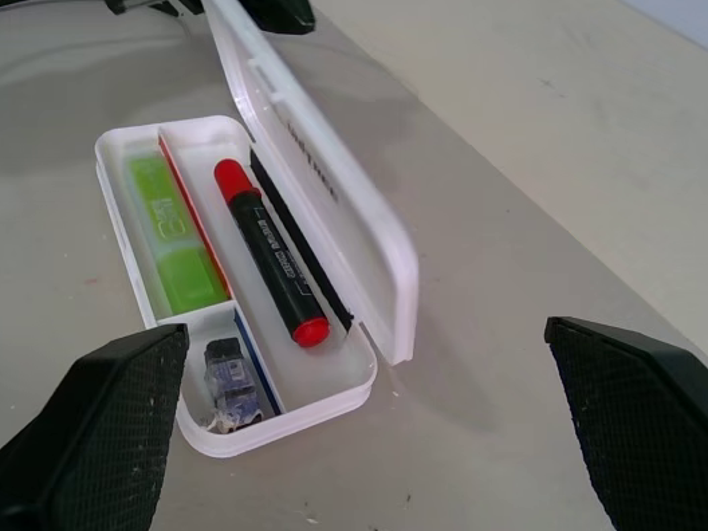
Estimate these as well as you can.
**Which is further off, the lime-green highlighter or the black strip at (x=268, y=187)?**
black strip

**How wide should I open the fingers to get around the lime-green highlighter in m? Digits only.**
0.024

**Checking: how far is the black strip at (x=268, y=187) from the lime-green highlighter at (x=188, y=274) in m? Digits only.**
0.076

